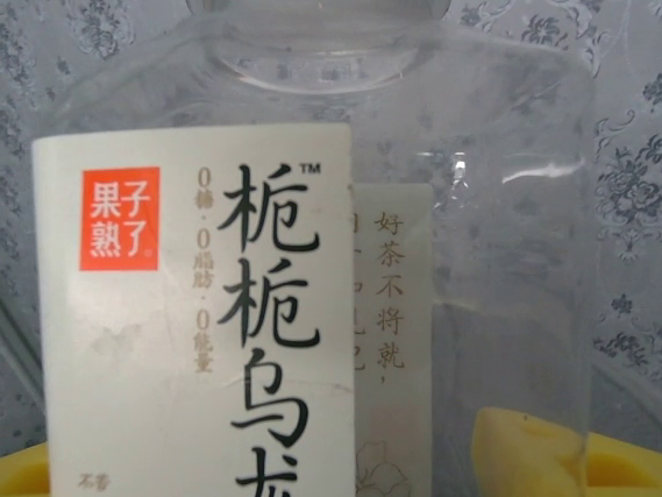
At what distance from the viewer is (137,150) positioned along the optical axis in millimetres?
51

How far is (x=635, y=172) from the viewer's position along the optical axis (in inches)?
9.81

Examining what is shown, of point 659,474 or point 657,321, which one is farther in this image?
point 657,321

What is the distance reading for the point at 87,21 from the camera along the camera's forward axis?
33.6 centimetres

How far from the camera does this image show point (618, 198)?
259 mm

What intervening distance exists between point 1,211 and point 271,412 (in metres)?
0.599

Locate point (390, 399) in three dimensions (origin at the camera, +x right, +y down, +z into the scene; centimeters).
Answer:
(1.2, 3.1, 9.4)

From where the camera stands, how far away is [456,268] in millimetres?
262

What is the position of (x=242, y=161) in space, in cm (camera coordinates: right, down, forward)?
(-1.0, -1.0, 5.2)

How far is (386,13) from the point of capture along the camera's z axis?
24.1cm

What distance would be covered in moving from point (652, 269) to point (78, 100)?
16.35 inches

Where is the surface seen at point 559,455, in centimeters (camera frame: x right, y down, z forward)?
(3.6, 3.3, 7.1)

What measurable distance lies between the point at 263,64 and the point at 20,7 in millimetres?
239

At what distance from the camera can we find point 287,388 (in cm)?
5.2

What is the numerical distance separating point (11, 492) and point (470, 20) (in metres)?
0.267

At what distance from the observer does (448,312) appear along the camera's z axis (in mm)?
261

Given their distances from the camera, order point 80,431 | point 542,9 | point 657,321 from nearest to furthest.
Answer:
point 80,431 < point 542,9 < point 657,321

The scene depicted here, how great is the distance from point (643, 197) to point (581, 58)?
0.084 metres

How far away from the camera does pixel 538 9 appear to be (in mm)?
230

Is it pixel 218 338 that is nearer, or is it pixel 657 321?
pixel 218 338

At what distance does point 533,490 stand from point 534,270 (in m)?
0.227

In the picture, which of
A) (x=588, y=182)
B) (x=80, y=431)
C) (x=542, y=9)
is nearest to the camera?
(x=80, y=431)
